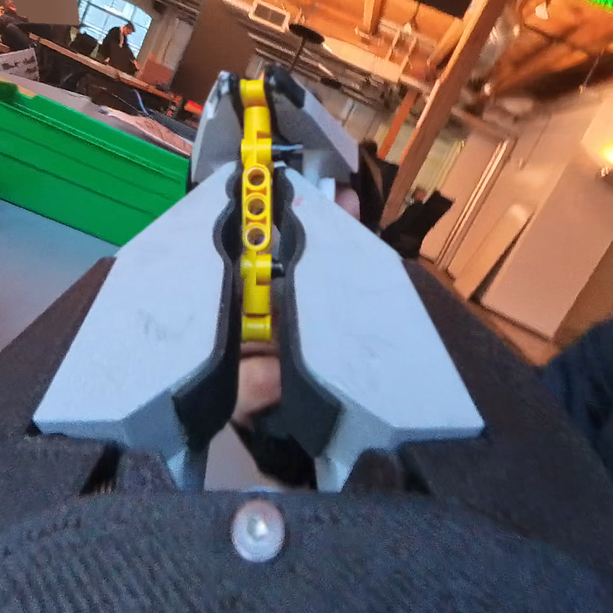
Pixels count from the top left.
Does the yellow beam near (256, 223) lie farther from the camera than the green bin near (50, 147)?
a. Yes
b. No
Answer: b
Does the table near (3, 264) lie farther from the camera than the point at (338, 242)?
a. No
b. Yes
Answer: b
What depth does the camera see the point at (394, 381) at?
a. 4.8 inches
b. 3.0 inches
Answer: b
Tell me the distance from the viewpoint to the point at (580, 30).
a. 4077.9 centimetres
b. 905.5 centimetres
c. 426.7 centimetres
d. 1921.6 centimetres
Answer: c
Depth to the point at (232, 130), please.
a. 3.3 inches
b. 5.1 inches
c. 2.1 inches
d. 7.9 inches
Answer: b
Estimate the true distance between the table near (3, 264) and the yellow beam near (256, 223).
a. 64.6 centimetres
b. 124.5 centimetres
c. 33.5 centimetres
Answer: c
